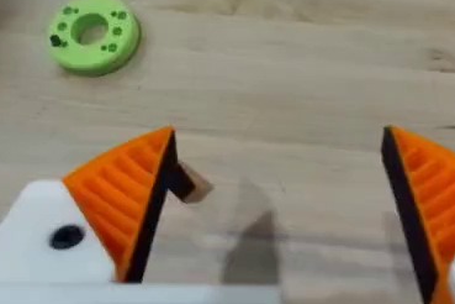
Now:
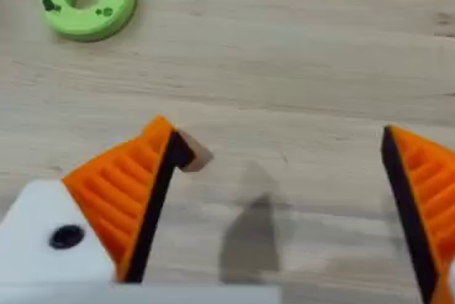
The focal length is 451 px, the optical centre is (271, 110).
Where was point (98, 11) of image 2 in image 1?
[103, 47]
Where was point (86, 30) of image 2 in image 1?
[91, 65]
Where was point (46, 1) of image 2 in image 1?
[53, 38]
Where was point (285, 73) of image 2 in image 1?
[284, 106]
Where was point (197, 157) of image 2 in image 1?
[197, 188]
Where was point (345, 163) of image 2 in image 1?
[343, 195]
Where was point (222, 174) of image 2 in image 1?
[222, 206]
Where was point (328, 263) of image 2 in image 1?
[327, 295]
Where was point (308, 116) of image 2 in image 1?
[307, 148]
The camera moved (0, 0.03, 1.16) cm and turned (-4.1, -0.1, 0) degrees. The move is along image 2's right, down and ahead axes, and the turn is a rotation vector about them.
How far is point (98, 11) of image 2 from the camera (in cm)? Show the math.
In image 1: (103, 47)
Lens distortion: small
With the camera's turn undone = (103, 47) rotated by (4.1, 0.1, 0) degrees = (102, 14)
Shift in x = 102 - 98 = 4 px, too small to triangulate
Depth by eye ≈ 43.1 cm
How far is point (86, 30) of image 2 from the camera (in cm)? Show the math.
In image 1: (91, 65)
Lens distortion: small
With the camera's turn undone = (91, 65) rotated by (4.1, 0.1, 0) degrees = (90, 32)
Shift in x = 90 - 86 = 4 px, too small to triangulate
Depth by eye ≈ 42.4 cm
